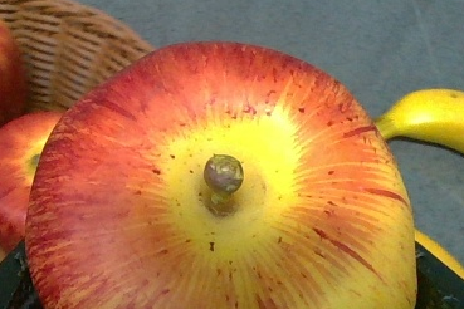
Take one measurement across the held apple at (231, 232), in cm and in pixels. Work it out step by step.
True size ≈ 5.9 cm
Edges: (28, 232), (414, 232)
Apparent size = 414 - 28 = 386 px
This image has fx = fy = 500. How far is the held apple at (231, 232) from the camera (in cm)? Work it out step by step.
Depth = focal length × true size / apparent size = 500 × 5.9 / 386 = 7.6 cm
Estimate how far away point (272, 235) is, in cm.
7.3
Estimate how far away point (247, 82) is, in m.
0.084
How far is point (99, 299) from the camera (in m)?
0.070
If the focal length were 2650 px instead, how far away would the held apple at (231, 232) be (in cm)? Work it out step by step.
Depth = focal length × true size / apparent size = 2650 × 5.9 / 386 = 40.5 cm
